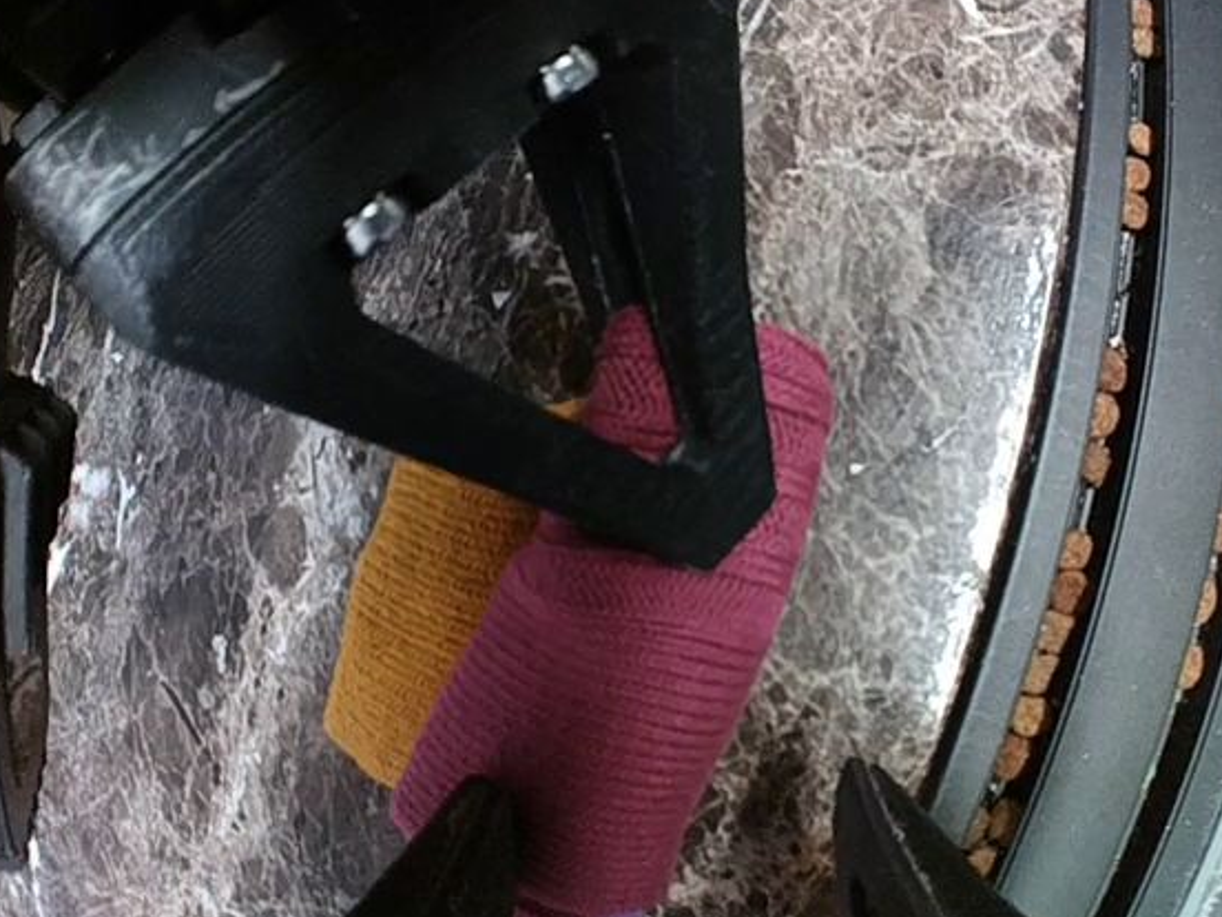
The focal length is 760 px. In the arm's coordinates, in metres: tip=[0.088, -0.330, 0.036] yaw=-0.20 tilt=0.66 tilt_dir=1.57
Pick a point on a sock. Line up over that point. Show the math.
Sock: at (596, 694)
Spot straight below the gripper: (676, 797)
Gap right in the picture: about -0.009 m
Gap up in the picture: about 0.015 m
Picture right, in the arm's axes = (cos(yaw), sin(yaw)) = (cos(-0.20), sin(-0.20)) = (0.980, -0.199)
Picture up, in the arm's axes = (-sin(yaw), cos(yaw)) = (0.199, 0.980)
Move = gap right * picture right + gap up * picture up = -0.009 * (0.980, -0.199) + 0.015 * (0.199, 0.980) = (-0.006, 0.016) m
Goal = tip + move = (0.088, -0.330) + (-0.006, 0.016) = (0.082, -0.314) m
Distance to move = sqrt((-0.006)^2 + 0.016^2) = 0.017 m
Lined up before the move (within 0.02 m)? 0.017 < 0.02, so yes
